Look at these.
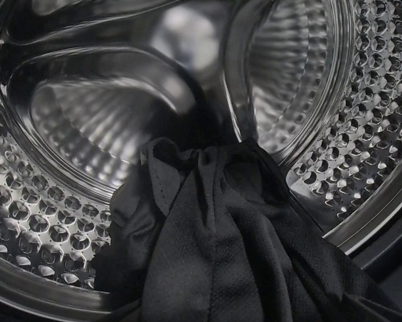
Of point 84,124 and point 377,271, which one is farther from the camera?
point 84,124
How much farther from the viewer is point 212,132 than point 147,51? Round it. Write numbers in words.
six centimetres
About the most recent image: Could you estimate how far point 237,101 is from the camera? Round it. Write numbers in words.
twenty-five centimetres
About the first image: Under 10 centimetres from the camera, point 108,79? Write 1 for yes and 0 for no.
0
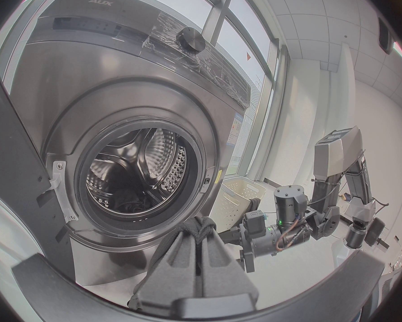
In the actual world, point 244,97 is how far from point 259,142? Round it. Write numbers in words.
two hundred centimetres
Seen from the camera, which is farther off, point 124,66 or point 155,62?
point 155,62
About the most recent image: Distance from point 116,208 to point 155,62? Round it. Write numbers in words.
forty-four centimetres
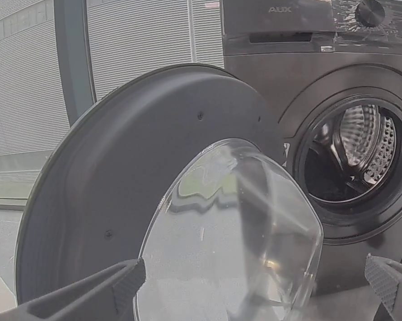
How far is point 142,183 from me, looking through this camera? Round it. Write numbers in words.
eighteen centimetres
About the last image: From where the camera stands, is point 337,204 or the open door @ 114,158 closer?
the open door @ 114,158
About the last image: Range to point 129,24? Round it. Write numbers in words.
one hundred four centimetres
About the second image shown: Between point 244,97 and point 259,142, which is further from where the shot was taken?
point 259,142
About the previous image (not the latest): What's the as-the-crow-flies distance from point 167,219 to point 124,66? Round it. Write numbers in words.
thirty-nine centimetres
